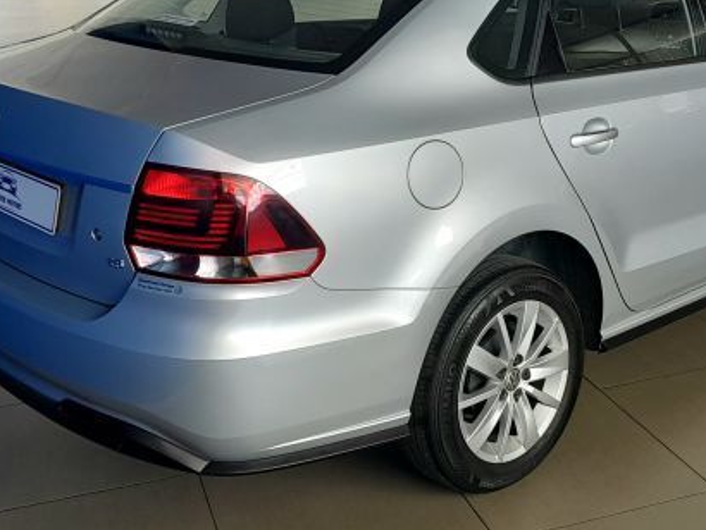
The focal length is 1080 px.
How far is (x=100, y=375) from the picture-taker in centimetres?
230

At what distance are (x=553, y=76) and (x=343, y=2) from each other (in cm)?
63

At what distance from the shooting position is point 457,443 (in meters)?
2.60

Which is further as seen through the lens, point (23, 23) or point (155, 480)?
point (23, 23)

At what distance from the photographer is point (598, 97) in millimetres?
2688

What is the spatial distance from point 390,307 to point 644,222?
0.92 m

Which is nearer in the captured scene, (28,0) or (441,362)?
(441,362)

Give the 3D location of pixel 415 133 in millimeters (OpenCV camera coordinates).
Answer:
(137, -287, 2331)

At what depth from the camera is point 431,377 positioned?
2496 mm

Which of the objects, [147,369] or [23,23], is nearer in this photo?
[147,369]

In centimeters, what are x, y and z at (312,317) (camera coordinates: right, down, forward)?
(-8, 10, 222)

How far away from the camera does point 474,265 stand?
96.6 inches

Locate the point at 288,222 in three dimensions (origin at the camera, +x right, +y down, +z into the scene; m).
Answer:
(-0.13, -0.09, 2.17)

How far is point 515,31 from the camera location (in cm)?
262

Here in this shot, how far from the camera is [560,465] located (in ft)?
9.49

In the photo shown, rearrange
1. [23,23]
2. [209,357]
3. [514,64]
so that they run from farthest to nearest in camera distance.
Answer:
1. [23,23]
2. [514,64]
3. [209,357]

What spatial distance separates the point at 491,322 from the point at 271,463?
62cm

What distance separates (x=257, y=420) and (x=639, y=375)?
5.17 feet

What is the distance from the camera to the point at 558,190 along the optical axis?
2595 millimetres

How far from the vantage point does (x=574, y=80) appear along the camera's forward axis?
2676 mm

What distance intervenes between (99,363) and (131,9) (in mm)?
1220

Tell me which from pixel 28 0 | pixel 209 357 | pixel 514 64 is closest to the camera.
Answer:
pixel 209 357

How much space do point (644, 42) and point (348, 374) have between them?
131cm
